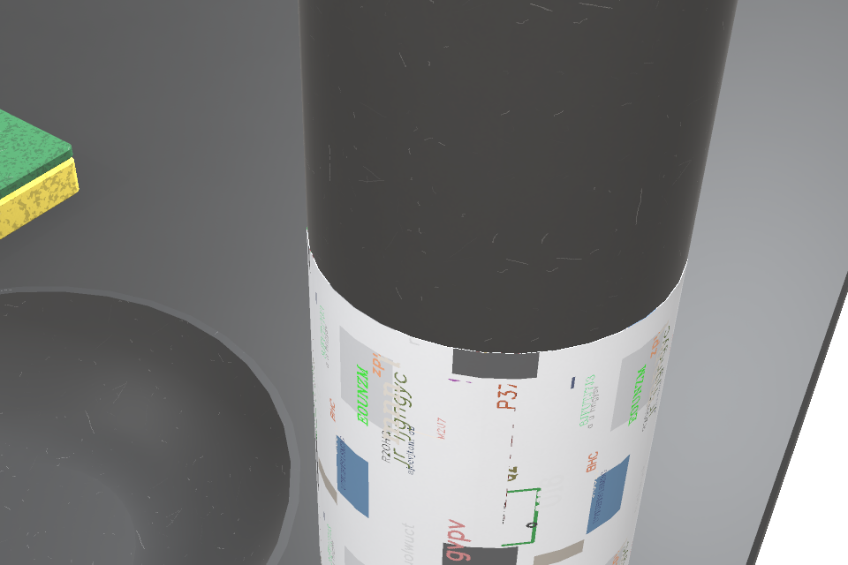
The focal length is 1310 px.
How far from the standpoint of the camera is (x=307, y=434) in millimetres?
465

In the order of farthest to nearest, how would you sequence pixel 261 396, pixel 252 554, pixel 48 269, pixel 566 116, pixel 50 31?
pixel 50 31 > pixel 48 269 > pixel 261 396 > pixel 252 554 > pixel 566 116

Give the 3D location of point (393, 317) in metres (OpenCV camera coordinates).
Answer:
(-0.006, 0.007, 0.274)

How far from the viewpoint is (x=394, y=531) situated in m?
0.317

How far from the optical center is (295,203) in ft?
1.872

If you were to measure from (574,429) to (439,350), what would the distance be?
0.127 ft

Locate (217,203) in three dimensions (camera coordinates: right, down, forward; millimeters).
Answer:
(-89, -34, 569)

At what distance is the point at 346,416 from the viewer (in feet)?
1.004

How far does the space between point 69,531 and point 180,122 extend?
0.817 feet

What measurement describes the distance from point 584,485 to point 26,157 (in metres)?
0.332

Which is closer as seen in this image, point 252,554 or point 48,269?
point 252,554

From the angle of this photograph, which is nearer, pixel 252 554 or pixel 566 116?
pixel 566 116

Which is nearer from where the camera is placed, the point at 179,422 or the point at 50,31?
the point at 179,422

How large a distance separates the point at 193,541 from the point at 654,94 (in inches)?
9.50

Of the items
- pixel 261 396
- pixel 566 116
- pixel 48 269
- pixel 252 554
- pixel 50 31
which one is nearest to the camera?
pixel 566 116

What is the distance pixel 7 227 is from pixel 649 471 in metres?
0.280

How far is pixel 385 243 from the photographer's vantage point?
0.263 metres

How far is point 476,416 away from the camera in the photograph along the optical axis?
28.3 centimetres

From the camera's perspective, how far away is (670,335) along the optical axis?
0.993 ft

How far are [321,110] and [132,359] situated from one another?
22.4cm

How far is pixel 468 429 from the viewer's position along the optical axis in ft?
0.939

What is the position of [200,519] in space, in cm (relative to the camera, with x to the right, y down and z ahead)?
(-7.2, 7.6, 42.2)

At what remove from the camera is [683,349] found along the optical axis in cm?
50.4
